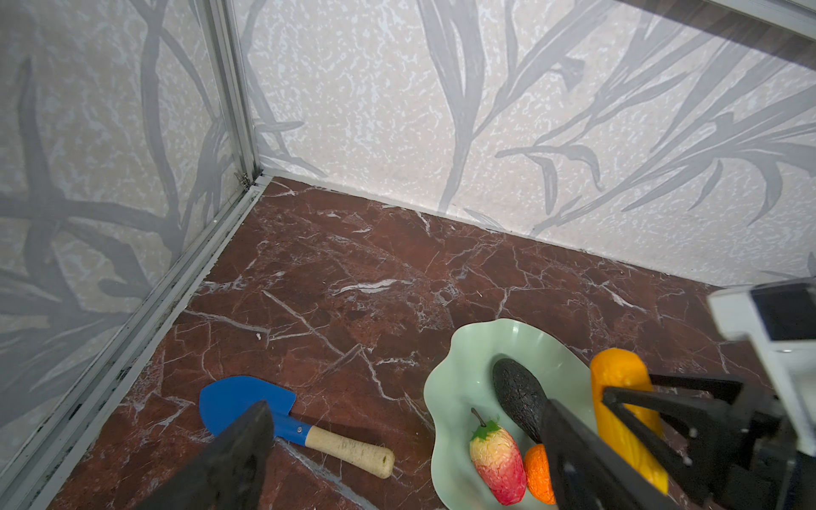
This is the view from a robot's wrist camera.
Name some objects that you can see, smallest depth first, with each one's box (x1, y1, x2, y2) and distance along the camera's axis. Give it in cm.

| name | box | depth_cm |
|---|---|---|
| red strawberry | [470, 408, 527, 506] | 28.0 |
| blue trowel | [199, 376, 395, 479] | 30.1 |
| dark green avocado | [492, 358, 547, 443] | 32.7 |
| green scalloped plate | [424, 319, 597, 510] | 34.8 |

